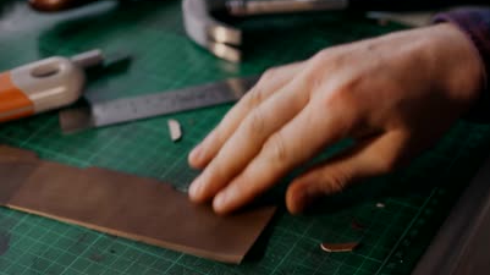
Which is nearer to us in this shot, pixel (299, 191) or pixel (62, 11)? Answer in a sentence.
The nearer one is pixel (299, 191).

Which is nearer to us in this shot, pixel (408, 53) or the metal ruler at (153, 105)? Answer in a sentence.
The nearer one is pixel (408, 53).

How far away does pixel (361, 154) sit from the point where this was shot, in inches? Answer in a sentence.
It's about 21.7 inches away.

